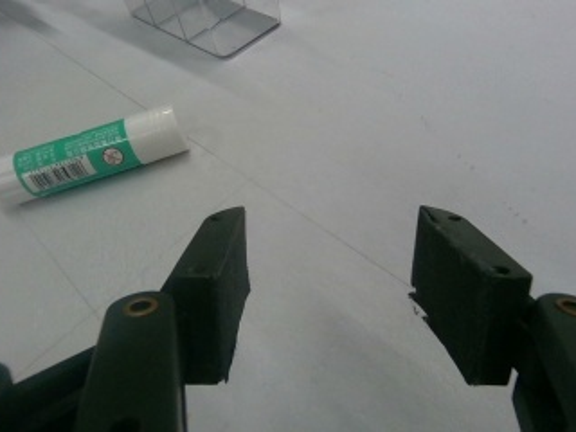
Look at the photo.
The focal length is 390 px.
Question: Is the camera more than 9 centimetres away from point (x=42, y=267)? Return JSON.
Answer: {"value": true}

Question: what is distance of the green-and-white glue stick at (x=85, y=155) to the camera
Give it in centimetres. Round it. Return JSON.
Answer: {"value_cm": 19}

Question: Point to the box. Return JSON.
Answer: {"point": [209, 22]}

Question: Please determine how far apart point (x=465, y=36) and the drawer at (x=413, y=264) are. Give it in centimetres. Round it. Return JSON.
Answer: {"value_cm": null}

